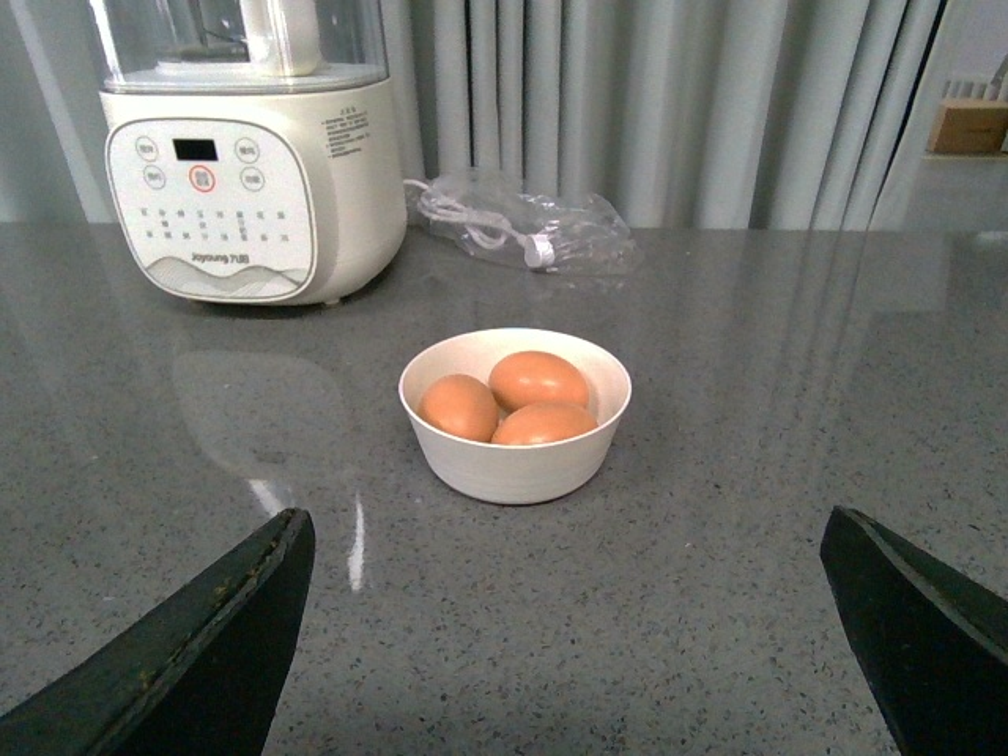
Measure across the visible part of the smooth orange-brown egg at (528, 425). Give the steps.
Real size ≈ 4.7 cm
Opposite edges: (495, 432), (589, 413)
Size in the image = √((589 - 495)² + (432 - 413)²) = 96 px
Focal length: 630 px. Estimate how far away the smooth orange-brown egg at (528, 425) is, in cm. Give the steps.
Depth = focal length × real size / size in the image = 630 × 4.7 / 96 = 30.8 cm
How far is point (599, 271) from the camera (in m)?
0.585
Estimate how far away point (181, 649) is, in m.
0.067
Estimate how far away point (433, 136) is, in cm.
67.9
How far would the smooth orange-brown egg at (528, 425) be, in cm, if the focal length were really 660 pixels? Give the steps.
Depth = focal length × real size / size in the image = 660 × 4.7 / 96 = 32.3 cm
